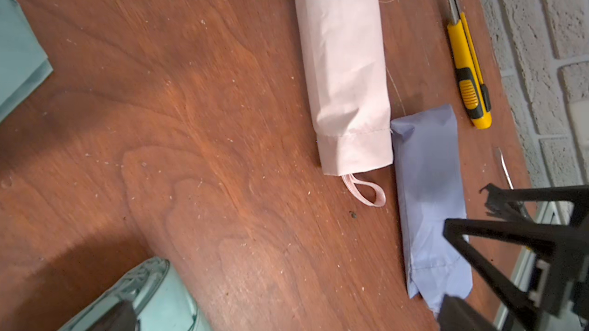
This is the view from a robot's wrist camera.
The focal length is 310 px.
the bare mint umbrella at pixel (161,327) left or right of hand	left
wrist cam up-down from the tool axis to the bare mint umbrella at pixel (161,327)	5 cm down
